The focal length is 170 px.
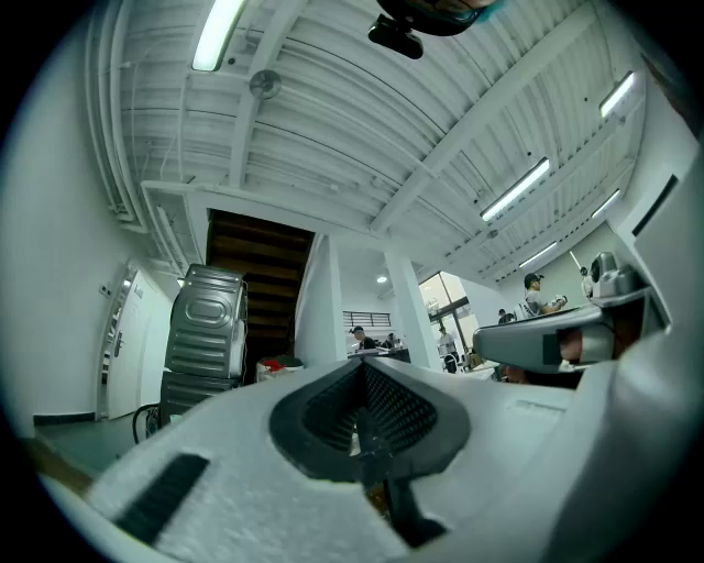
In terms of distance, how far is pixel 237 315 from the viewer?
1093mm

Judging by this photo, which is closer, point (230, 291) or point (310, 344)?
point (230, 291)

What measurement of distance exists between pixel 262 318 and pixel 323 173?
2.14 m

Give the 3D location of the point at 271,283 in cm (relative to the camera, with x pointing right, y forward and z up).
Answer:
(-121.1, 218.7, -6.1)

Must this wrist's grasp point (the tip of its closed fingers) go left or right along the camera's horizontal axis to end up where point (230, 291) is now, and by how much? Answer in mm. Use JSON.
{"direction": "left", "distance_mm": 997}

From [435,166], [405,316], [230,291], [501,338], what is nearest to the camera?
[501,338]

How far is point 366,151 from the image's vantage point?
1.34 metres

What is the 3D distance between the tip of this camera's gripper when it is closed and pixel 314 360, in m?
1.88

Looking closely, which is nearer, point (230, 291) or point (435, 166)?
point (230, 291)

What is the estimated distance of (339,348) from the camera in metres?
1.33

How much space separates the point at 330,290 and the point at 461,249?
2661mm

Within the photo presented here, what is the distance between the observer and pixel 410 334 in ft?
5.60

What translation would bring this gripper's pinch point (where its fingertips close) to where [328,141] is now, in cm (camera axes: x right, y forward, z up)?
(-26.4, 110.5, 127.3)

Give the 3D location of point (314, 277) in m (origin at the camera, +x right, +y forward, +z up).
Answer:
(-0.579, 2.188, 0.016)

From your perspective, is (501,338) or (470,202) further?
(470,202)

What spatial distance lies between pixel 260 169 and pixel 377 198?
4.242 feet

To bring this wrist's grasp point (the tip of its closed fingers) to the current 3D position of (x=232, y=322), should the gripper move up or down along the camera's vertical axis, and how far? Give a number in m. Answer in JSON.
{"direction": "down", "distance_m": 0.268}

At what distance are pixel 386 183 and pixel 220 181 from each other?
67.55 inches

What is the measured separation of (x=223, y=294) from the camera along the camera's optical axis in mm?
1076

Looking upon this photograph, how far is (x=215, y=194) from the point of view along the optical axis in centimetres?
115.7

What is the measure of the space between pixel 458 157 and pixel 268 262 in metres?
2.58

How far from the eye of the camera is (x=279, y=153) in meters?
1.22

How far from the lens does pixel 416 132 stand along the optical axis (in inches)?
47.29

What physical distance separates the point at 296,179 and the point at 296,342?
7.739 ft

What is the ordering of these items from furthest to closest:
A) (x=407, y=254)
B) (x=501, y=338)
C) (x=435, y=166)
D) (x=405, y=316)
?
(x=407, y=254) > (x=405, y=316) > (x=435, y=166) > (x=501, y=338)

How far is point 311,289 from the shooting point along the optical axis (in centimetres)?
218.0

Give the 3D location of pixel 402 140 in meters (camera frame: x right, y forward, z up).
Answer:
(0.420, 1.268, 1.305)
